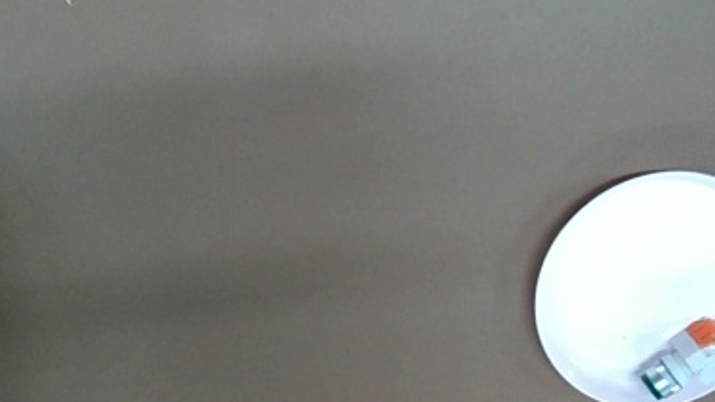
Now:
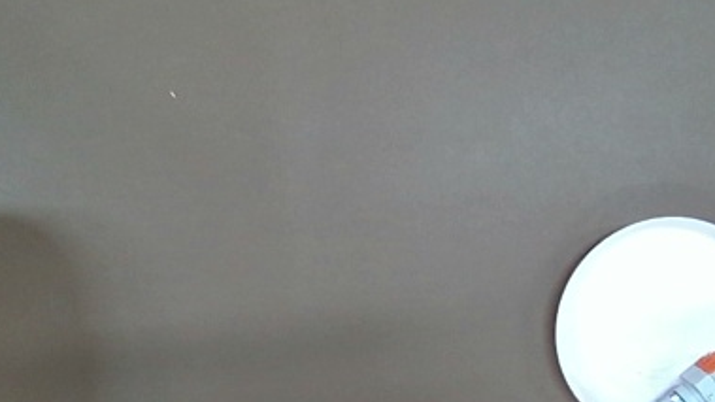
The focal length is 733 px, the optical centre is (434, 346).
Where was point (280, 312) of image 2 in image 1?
[220, 266]
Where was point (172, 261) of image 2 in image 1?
[88, 207]
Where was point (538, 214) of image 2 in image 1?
[522, 159]
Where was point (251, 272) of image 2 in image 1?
[184, 221]
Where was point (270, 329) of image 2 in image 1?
[210, 285]
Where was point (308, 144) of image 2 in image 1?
[244, 67]
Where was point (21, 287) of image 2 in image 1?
out of view
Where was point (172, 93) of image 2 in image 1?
out of view
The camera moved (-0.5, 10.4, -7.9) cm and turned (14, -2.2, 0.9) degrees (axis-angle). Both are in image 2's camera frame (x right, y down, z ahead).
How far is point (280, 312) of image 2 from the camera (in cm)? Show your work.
Same point in image 1: (220, 266)
Lens distortion: small
Corrected for the turn = (220, 266) rotated by (-14, 2.2, -0.9) degrees = (250, 449)
Shift in y = 449 - 312 = 137 px
Pixels from centre = 449 - 346 = 103 px
Depth = (focal length * move down - pixels from centre * move ahead) / shift = (733 * 10.4 - 103 * (-7.9)) / 137 = (7623.2 - (-813.7)) / 137 = 8436.9 / 137 = 61.6 cm
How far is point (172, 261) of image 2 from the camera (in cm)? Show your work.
Same point in image 1: (88, 207)
Lens distortion: small
Corrected for the turn = (88, 207) rotated by (-14, 2.2, -0.9) degrees = (126, 394)
Shift in y = 394 - 261 = 133 px
Pixels from centre = 394 - 346 = 48 px
Depth = (focal length * move down - pixels from centre * move ahead) / shift = (733 * 10.4 - 48 * (-7.9)) / 133 = (7623.2 - (-379.2)) / 133 = 8002.4 / 133 = 60.2 cm
